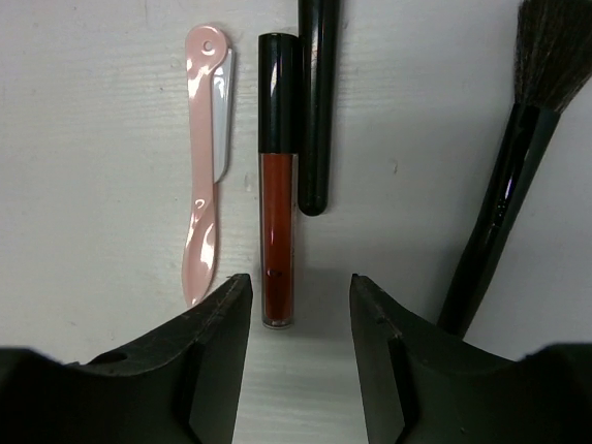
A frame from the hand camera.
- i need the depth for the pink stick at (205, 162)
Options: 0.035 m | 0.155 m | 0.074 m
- 0.155 m
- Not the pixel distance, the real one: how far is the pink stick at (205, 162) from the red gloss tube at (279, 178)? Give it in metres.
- 0.032 m.
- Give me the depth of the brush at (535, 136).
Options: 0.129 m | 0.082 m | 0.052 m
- 0.129 m
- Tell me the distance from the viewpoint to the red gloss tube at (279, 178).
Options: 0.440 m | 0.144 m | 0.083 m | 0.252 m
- 0.144 m
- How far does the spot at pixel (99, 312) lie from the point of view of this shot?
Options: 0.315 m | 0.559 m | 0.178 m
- 0.178 m
